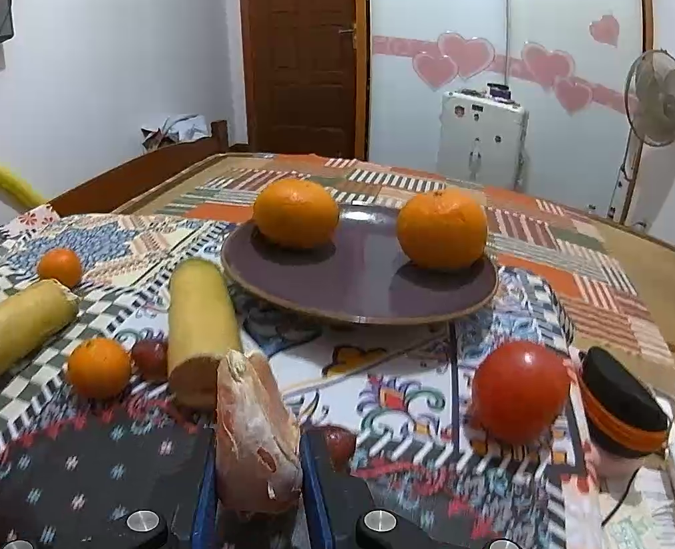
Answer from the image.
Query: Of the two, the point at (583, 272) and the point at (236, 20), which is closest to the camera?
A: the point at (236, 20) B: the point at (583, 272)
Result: B
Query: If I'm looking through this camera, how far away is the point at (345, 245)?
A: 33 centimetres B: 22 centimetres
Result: A
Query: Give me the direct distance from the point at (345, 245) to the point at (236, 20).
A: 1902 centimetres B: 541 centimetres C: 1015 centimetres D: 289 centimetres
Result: D
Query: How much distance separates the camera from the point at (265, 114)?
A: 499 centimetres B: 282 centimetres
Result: B
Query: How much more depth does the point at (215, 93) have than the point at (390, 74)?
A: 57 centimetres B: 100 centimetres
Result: A
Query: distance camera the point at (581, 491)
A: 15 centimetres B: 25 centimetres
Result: A
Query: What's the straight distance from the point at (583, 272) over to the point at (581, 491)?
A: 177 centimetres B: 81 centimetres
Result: B
